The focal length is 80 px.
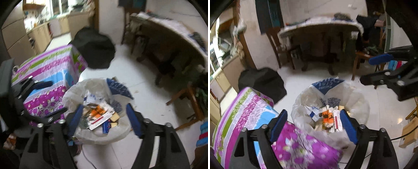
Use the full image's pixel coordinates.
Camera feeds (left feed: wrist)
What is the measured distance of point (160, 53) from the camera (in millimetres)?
883

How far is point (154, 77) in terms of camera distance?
1.010 m

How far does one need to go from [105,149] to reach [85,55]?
112.9 cm

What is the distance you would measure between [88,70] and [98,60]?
0.693ft

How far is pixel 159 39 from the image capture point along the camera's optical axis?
52.6cm

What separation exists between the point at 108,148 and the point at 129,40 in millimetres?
1985

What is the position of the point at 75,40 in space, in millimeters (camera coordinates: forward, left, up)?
(1159, 508, 785)

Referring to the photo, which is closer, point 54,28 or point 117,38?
point 117,38

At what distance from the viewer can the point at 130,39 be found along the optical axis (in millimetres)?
1549

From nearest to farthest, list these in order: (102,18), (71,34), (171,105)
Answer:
(171,105) → (102,18) → (71,34)

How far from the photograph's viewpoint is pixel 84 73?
1.022 meters

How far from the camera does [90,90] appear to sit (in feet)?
1.132

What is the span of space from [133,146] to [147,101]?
1.666 feet

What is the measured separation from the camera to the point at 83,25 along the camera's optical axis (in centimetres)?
125.4

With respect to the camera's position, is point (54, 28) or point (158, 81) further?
point (54, 28)

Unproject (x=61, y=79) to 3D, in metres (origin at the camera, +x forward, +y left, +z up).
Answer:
(0.287, 0.176, 0.023)

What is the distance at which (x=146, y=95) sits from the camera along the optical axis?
2.748 ft
